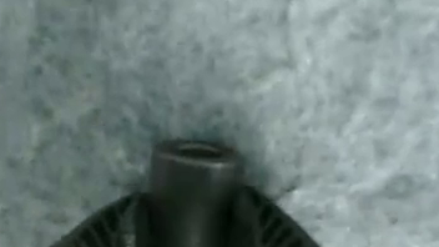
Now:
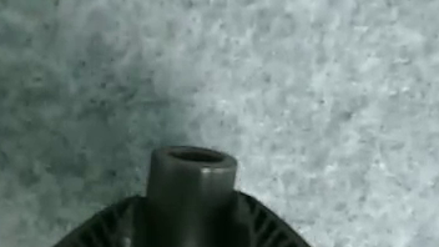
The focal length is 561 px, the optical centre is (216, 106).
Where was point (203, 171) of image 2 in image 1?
moved
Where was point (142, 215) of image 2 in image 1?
on the gripper
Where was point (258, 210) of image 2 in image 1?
on the gripper
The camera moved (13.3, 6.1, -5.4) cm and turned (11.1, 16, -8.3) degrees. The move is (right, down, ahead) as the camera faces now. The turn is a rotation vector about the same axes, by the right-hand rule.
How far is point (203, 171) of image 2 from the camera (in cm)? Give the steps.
Match in image 1: it moved, so can't triangulate
Estimated depth: about 11.5 cm
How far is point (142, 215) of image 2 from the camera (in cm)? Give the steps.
Match in image 1: it moves with the camera, so can't triangulate
Estimated depth: about 12.0 cm
